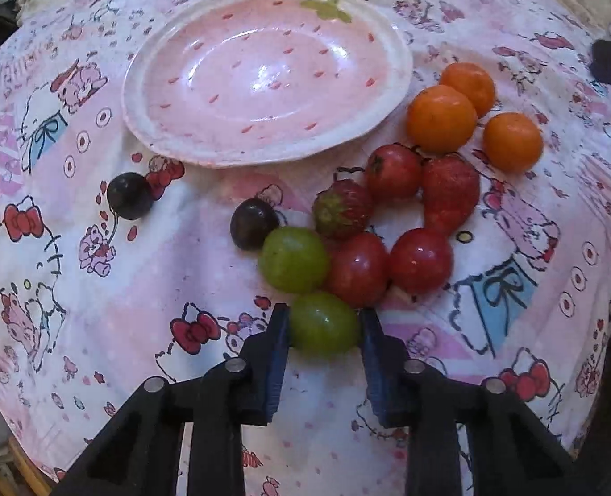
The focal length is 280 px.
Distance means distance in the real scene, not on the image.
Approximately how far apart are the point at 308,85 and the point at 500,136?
0.129m

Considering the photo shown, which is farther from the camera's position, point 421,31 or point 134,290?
point 421,31

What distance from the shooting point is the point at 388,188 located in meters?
0.129

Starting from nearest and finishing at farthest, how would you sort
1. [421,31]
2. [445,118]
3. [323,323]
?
[323,323], [445,118], [421,31]

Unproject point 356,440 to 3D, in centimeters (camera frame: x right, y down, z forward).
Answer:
(2.1, 8.7, 10.0)

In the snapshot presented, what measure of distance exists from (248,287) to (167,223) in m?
0.053

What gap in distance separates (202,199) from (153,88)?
0.102m

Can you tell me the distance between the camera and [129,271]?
4.73 inches

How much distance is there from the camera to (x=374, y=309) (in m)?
0.114

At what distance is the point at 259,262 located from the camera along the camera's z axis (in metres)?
0.124

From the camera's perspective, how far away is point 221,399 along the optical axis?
63mm

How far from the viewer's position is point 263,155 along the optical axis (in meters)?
0.124

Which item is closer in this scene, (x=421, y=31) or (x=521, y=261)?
(x=521, y=261)

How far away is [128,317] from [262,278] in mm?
73

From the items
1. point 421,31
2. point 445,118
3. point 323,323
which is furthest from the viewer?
point 421,31

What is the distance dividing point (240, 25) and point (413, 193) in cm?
19.9

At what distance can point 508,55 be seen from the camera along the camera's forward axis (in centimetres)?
15.1

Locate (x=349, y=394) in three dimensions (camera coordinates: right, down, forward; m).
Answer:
(0.019, 0.068, 0.114)

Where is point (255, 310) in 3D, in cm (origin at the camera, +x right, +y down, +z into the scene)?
(-2.4, 3.0, 12.8)

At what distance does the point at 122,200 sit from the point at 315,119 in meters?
0.118

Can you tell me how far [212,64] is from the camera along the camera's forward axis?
0.165 m

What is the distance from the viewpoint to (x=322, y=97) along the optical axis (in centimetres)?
16.0

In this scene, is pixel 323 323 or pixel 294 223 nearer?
pixel 323 323
